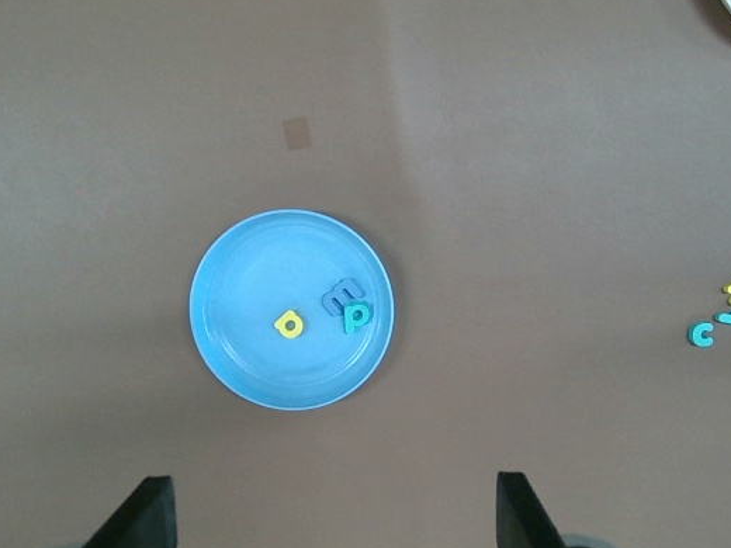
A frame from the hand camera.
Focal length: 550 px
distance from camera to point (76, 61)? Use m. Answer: It's 0.526 m away.
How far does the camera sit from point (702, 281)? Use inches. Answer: That's 21.6 in.
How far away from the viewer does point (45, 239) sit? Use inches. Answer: Point (45, 239) sits about 21.5 in away.
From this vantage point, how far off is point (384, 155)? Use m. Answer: It's 0.535 m away.
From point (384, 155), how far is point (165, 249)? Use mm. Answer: My estimate is 238 mm.
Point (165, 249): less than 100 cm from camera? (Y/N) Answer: Y
